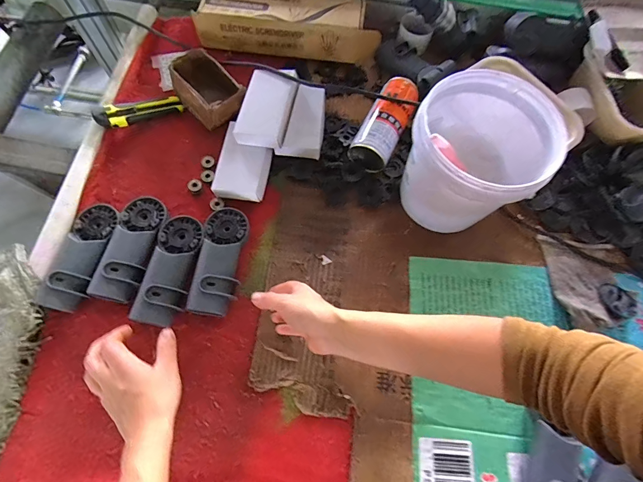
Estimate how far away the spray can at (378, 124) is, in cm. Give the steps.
Edge pixels: (410, 80), (361, 166)
Actual span across the line of sight ~ 16.9 cm
Span in the image = sqrt((410 - 361)**2 + (166 - 80)**2) = 99 px
Focal length ~ 350 px
Depth = focal length * actual span / span in the image = 350 * 16.9 / 99 = 59.7 cm
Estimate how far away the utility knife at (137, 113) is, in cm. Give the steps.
Edge pixels: (93, 118), (184, 106)
Actual span across the line of sight ~ 15.7 cm
Span in the image = sqrt((184 - 93)**2 + (118 - 106)**2) = 92 px
Depth = focal length * actual span / span in the image = 350 * 15.7 / 92 = 59.7 cm
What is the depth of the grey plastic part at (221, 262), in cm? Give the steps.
Edge pixels: (232, 207), (207, 315)
Actual span across the line of sight ~ 16.2 cm
Span in the image = sqrt((232 - 207)**2 + (315 - 207)**2) = 111 px
Depth = focal length * actual span / span in the image = 350 * 16.2 / 111 = 51.1 cm
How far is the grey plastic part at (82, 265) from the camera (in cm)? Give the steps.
Edge pixels: (105, 204), (55, 310)
Actual span across the line of sight ~ 17.0 cm
Span in the image = sqrt((105 - 55)**2 + (310 - 204)**2) = 117 px
Depth = focal length * actual span / span in the image = 350 * 17.0 / 117 = 50.9 cm
